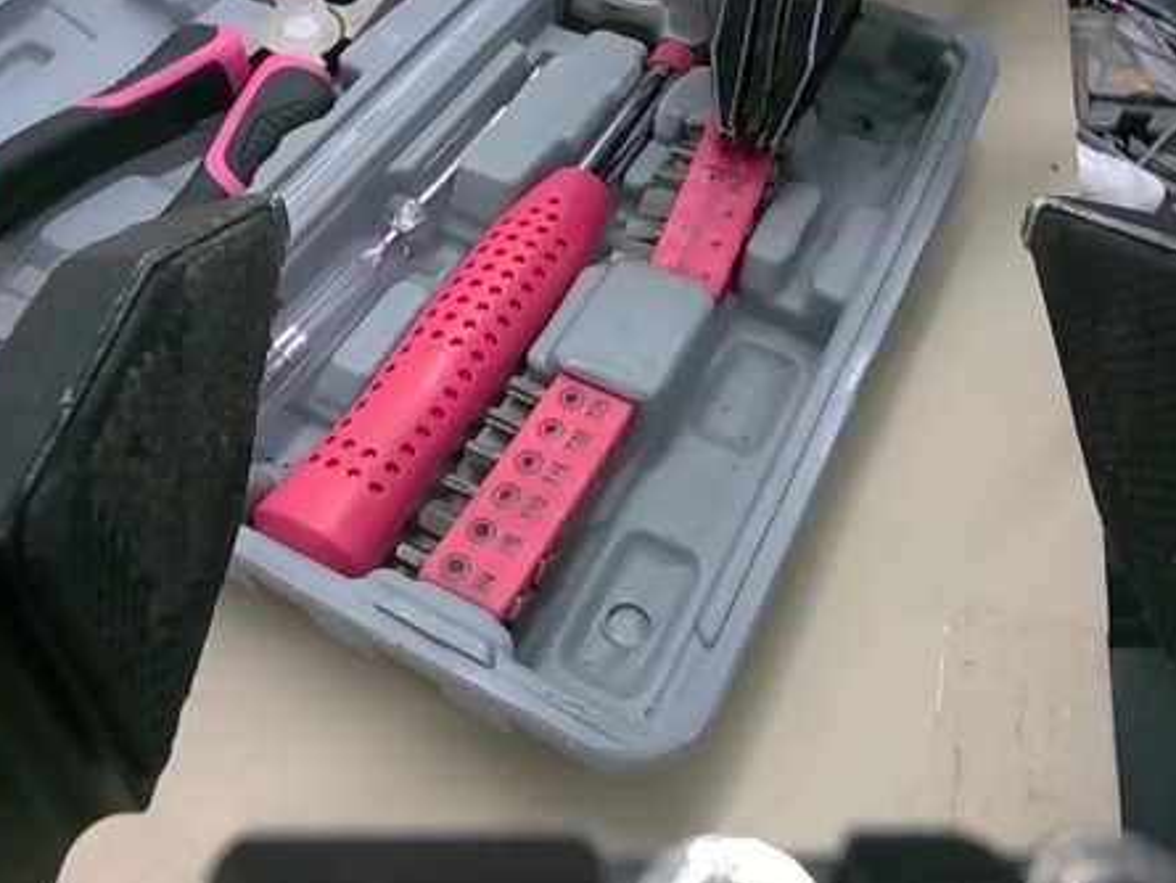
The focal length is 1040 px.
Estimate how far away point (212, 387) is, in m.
0.080
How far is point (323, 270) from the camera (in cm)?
22.0
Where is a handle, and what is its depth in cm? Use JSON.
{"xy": [191, 77], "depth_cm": 24.1}
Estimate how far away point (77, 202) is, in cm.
22.8
